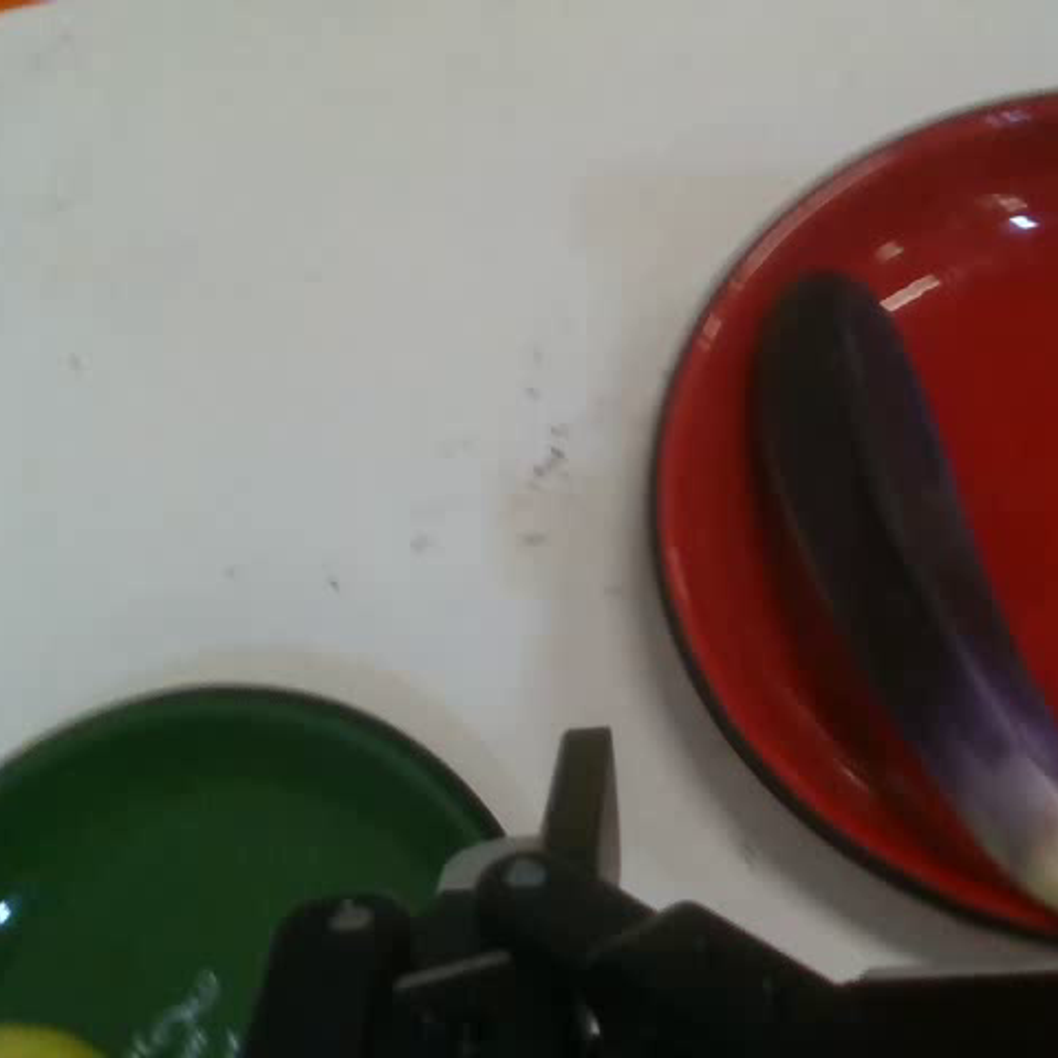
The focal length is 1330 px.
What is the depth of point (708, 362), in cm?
38.8
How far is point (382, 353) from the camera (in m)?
0.449
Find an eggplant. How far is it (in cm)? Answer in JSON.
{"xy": [849, 441], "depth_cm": 34.7}
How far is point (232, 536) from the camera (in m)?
0.431
